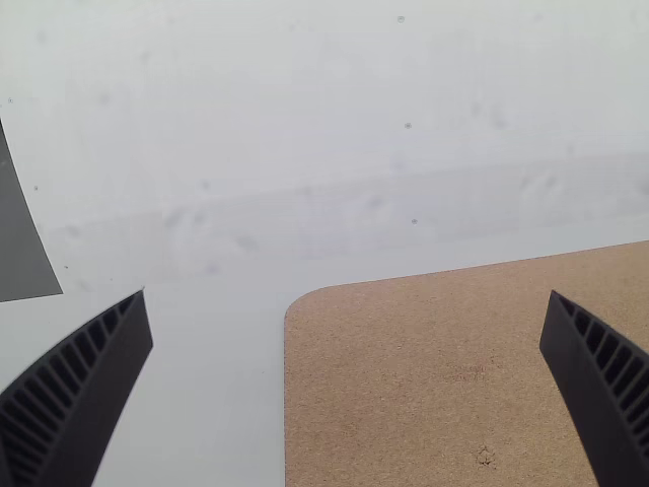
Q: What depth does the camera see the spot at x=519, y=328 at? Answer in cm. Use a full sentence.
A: The spot at x=519, y=328 has a depth from the camera of 39.6 cm.
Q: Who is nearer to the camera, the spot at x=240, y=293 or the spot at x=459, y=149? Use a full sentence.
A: Of the spot at x=240, y=293 and the spot at x=459, y=149, the shallower in depth is the spot at x=240, y=293.
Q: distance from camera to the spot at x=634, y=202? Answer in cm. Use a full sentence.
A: Measured from the camera, the spot at x=634, y=202 is 83.4 cm away.
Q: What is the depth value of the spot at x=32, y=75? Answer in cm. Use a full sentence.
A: From the lens, the spot at x=32, y=75 is about 62.8 cm away.
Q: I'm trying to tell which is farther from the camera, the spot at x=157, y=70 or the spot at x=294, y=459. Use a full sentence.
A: Of the spot at x=157, y=70 and the spot at x=294, y=459, the more distant from the viewpoint is the spot at x=157, y=70.
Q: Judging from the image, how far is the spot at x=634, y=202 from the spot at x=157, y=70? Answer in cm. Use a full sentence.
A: The 3D distance between the spot at x=634, y=202 and the spot at x=157, y=70 comes to 77.1 cm.
